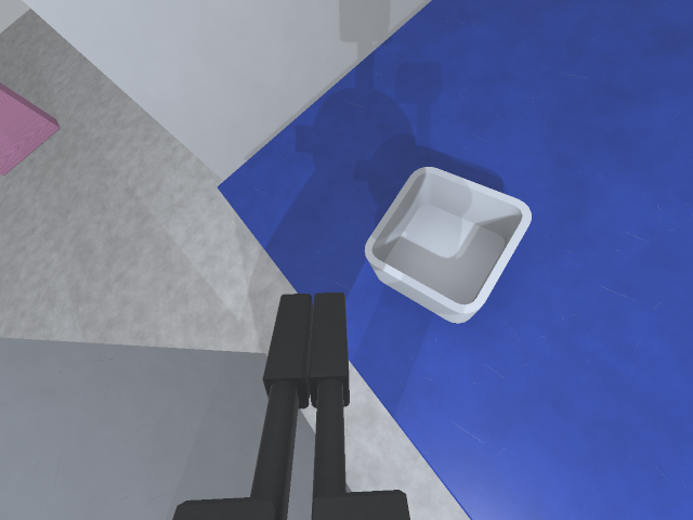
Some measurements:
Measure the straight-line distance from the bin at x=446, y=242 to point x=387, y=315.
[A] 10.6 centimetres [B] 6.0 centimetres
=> [A] 10.6 centimetres
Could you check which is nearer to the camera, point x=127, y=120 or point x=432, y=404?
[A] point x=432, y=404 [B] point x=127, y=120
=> [A] point x=432, y=404
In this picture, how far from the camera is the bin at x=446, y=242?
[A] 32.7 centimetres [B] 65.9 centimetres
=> [A] 32.7 centimetres
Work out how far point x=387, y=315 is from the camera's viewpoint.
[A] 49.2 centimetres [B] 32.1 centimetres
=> [B] 32.1 centimetres
